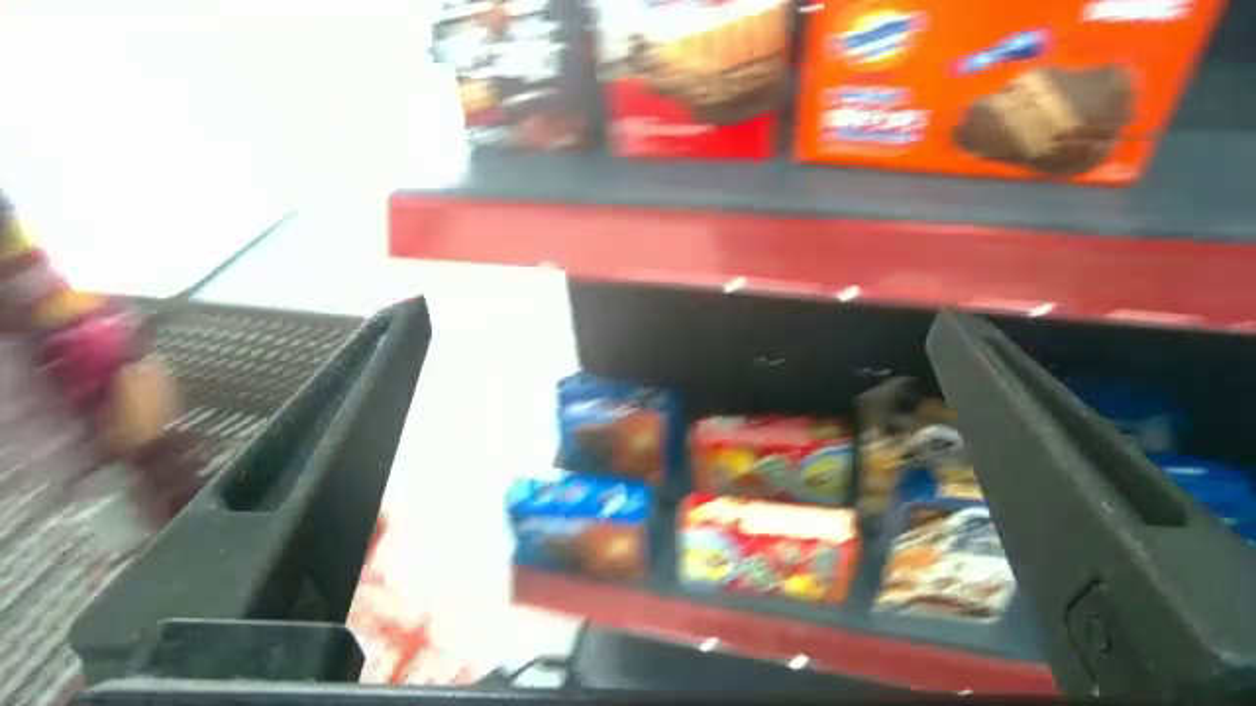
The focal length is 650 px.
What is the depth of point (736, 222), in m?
0.339
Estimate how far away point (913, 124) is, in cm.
35.4
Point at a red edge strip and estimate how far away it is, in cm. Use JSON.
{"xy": [1035, 273], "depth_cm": 32.0}
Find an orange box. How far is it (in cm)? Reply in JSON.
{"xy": [1005, 89], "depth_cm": 33.4}
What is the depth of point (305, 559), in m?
0.079
